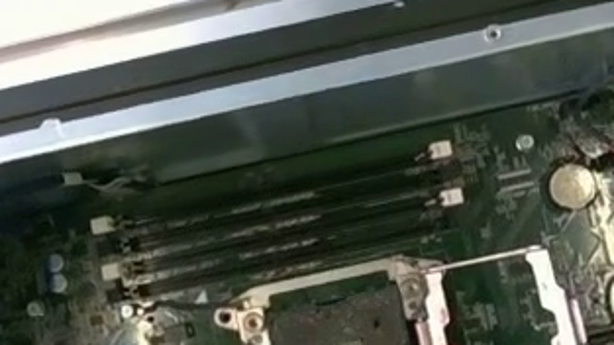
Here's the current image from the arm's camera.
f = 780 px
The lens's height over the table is 36.0 centimeters.
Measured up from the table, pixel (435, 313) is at 2.4 centimeters.
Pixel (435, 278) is 2.4 centimeters above the table.
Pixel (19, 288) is 1.6 centimeters above the table.
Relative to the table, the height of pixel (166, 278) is 1.8 centimeters.
